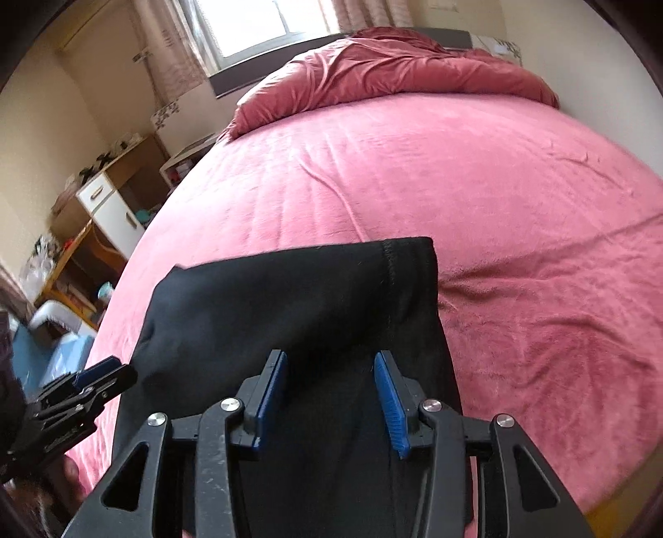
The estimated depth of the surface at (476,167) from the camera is 333 millimeters.
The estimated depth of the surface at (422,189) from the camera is 321 millimeters.
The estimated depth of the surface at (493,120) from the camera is 471 millimeters.
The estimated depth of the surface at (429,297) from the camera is 160 millimeters.
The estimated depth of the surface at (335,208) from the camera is 336 millimeters.
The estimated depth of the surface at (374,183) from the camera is 355 millimeters.
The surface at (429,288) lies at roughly 160 millimeters from the camera.
